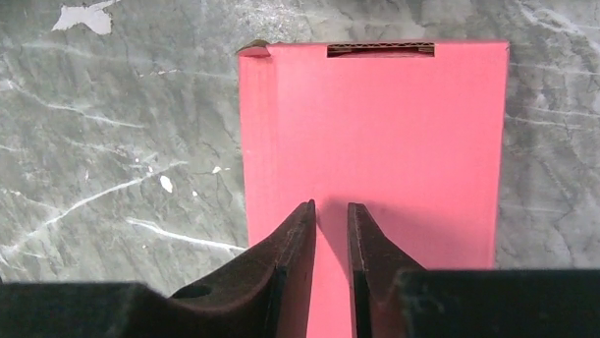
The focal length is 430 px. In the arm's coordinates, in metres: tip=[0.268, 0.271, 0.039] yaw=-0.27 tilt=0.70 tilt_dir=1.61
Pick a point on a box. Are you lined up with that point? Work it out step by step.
Box: pixel (370, 117)
Going straight down, the gripper lands at: (336, 207)
Error right in the image: about 0.013 m
Error up in the image: about 0.033 m
Image right, in the arm's axes = (cos(yaw), sin(yaw)) = (cos(-0.27), sin(-0.27)) = (0.964, -0.267)
Image up, in the arm's axes = (-sin(yaw), cos(yaw)) = (0.267, 0.964)
Move = error right * image right + error up * image up = 0.013 * (0.964, -0.267) + 0.033 * (0.267, 0.964) = (0.021, 0.028) m
New position = tip + move = (0.268, 0.271) + (0.021, 0.028) = (0.289, 0.299) m
Length of the move = sqrt(0.021^2 + 0.028^2) = 0.035 m
Lined up (within 0.02 m)? 0.035 >= 0.02, so no
